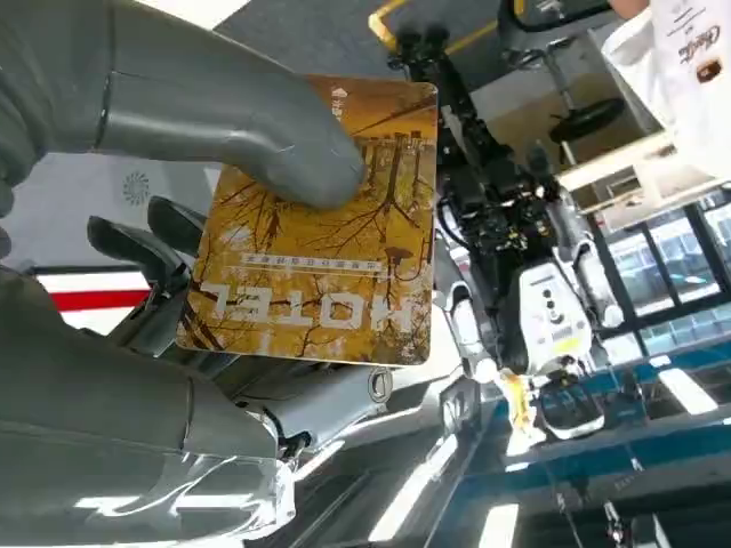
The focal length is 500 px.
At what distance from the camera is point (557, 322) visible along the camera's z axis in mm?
1724

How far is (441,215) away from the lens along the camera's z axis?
6.236ft

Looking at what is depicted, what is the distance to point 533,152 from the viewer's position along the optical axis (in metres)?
2.00

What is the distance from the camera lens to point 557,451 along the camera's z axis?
3.53m

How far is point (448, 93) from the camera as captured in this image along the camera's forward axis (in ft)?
6.56

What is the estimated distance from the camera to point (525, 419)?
5.841 feet

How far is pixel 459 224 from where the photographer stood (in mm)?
1890

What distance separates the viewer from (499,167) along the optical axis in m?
1.92
